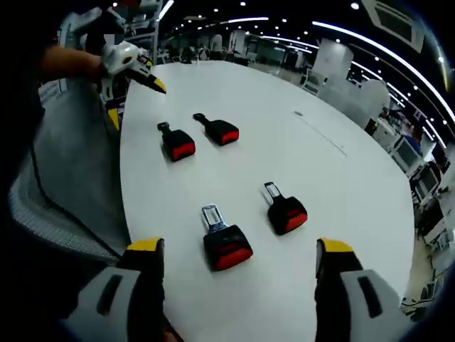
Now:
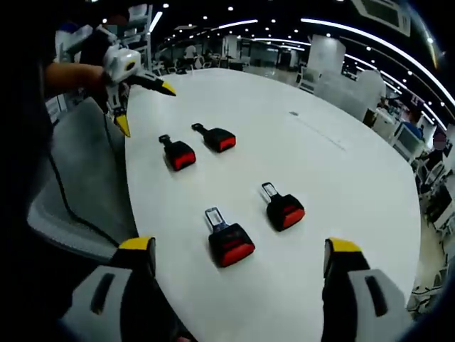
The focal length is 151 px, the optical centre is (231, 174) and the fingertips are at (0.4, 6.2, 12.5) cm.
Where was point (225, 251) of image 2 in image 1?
[221, 254]
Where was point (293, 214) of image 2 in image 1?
[296, 218]
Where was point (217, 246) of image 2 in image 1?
[213, 248]
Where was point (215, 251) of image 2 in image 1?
[209, 254]
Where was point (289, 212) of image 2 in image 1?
[292, 216]
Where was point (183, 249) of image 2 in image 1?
[176, 249]
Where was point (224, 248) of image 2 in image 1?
[220, 251]
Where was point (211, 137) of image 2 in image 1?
[213, 129]
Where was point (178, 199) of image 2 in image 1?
[173, 193]
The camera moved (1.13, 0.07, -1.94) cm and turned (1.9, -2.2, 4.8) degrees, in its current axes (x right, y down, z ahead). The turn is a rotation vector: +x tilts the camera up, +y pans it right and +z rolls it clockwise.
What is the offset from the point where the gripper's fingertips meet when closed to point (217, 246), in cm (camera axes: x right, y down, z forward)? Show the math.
In image 1: (213, 248)
Lens distortion: small
Corrected for the turn = (213, 248) rotated by (-1.9, 2.2, -4.8) degrees = (225, 255)
Shift in y = 255 - 246 = 9 px, too small to triangulate
Depth: about 17.2 cm
Right of the camera: about -1.7 cm
Down from the camera: about 8.9 cm
Offset = (right, down, depth) - fingertips = (-1.7, 8.9, 17.2) - (0.4, 6.2, 12.5) = (-2.1, 2.7, 4.7) cm
Would the fingertips close on that exact spot? no
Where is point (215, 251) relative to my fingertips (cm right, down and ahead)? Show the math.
In image 1: (209, 254)
Lens distortion: noticeable, but triangulation still works here
Corrected for the turn = (209, 254) rotated by (-1.9, 2.2, -4.8) degrees = (222, 262)
Shift in y = 262 - 251 = 11 px
Pixels from centre = 262 - 174 = 88 px
Depth = (focal length * move down - pixels from centre * move ahead) / shift = (151 * 0.07 - 88 * (-1.94)) / 11 = (10.57 - (-170.72)) / 11 = 181.29 / 11 = 16.5 cm
Right of the camera: about -2.0 cm
Down from the camera: about 9.4 cm
Offset = (right, down, depth) - fingertips = (-2.0, 9.4, 16.5) - (0.4, 6.2, 12.5) = (-2.4, 3.2, 4.0) cm
Would the fingertips close on that exact spot? no
